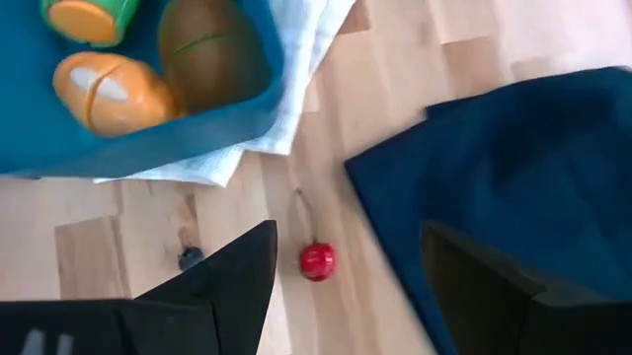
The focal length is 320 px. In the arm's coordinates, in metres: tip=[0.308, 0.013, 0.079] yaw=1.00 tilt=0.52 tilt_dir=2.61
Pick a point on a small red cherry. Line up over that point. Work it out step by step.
Small red cherry: at (318, 260)
Going straight down, the gripper lands at: (342, 232)
Error right in the picture ≈ -0.014 m
Error up in the picture ≈ -0.016 m
Picture right, in the arm's axes = (cos(yaw), sin(yaw)) = (cos(1.00), sin(1.00)) = (0.540, 0.841)
Picture up, in the arm's axes = (-sin(yaw), cos(yaw)) = (-0.841, 0.540)
Move = error right · picture right + error up · picture up = -0.014 · (0.540, 0.841) + (-0.016) · (-0.841, 0.540) = (0.006, -0.020) m
Target = tip + move = (0.308, 0.013) + (0.006, -0.020) = (0.314, -0.007) m
Length of the move = √(0.006² + (-0.020)²) = 0.021 m
Already lined up (within 0.02 m)? 0.021 ≥ 0.02, so no
